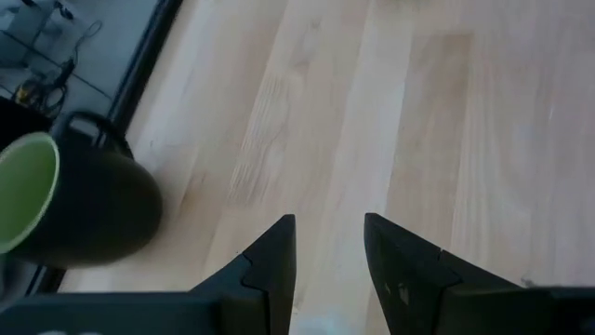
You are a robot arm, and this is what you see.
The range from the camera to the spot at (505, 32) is 9.7 in.
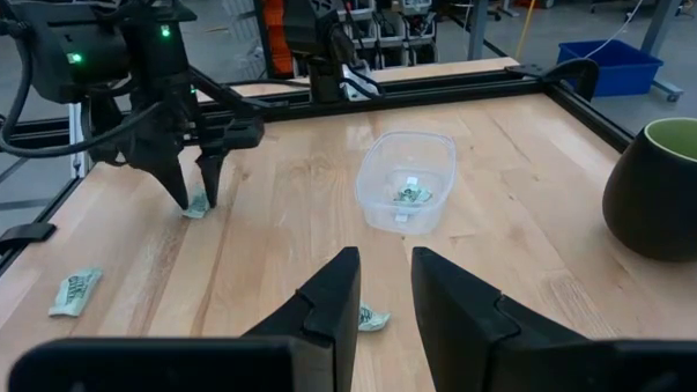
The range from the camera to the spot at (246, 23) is 96.0 in.
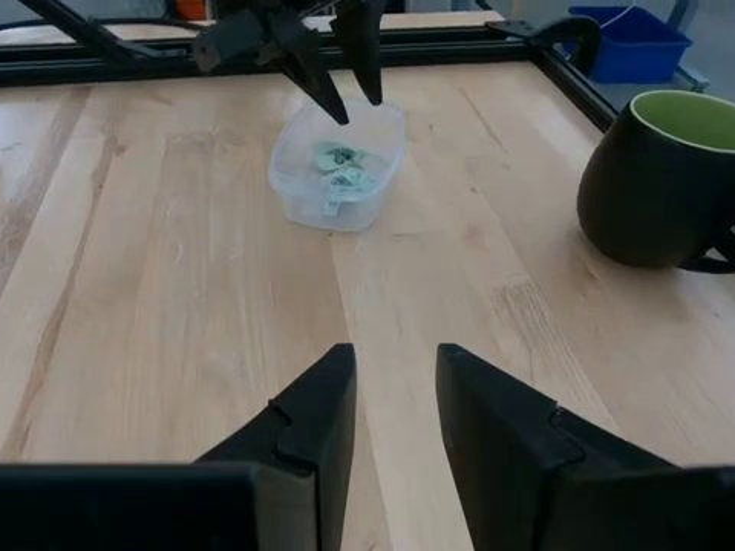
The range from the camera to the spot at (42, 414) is 10.6 in.
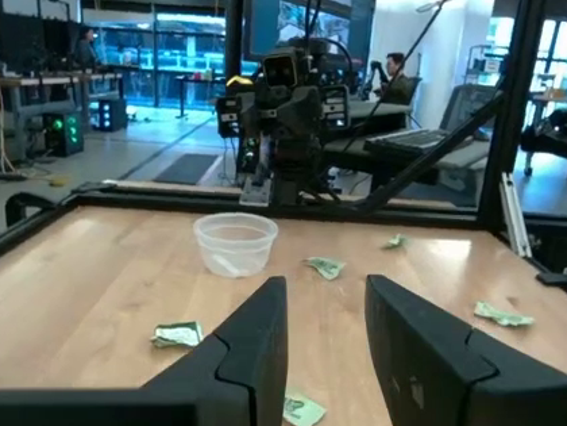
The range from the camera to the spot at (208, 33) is 204.8 in.
